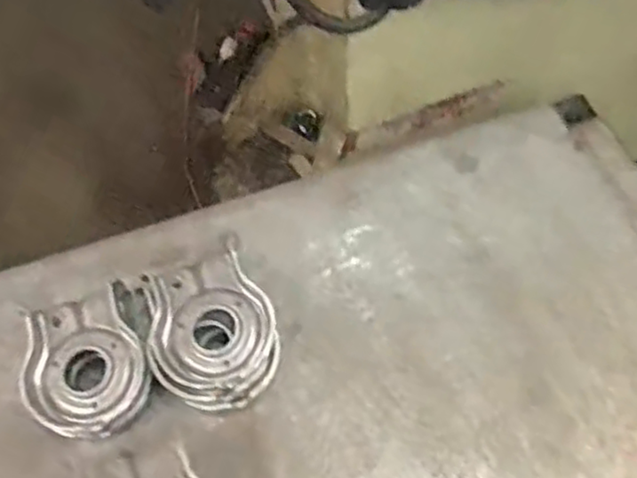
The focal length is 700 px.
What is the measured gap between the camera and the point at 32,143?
1.961m

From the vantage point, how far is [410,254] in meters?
0.679

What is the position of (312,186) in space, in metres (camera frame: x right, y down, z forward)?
(-0.006, -0.054, 0.715)

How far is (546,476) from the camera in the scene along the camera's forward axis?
0.582m

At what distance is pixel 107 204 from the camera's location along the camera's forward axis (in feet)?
6.273

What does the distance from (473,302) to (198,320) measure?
10.08 inches

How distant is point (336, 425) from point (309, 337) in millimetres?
84

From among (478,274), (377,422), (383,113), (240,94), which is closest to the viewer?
(377,422)

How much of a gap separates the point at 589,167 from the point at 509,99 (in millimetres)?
151

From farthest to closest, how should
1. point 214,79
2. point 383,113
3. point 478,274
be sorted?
point 214,79, point 383,113, point 478,274

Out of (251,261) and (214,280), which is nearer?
(214,280)

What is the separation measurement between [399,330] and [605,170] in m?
0.278

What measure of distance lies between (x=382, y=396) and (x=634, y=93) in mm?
562

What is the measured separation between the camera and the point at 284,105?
143.5 centimetres

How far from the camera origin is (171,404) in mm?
613

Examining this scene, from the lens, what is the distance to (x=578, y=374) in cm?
62.1

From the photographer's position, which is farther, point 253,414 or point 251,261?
point 251,261

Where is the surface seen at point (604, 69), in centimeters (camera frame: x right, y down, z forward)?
(34.5, -20.4, 84.5)

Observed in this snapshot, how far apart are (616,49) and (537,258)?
1.028ft

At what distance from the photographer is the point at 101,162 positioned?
1942mm

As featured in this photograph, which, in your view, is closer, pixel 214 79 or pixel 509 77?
pixel 509 77

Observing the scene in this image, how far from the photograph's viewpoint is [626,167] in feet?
2.367

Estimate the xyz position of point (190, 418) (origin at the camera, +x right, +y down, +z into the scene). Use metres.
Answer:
(-0.111, 0.157, 0.609)
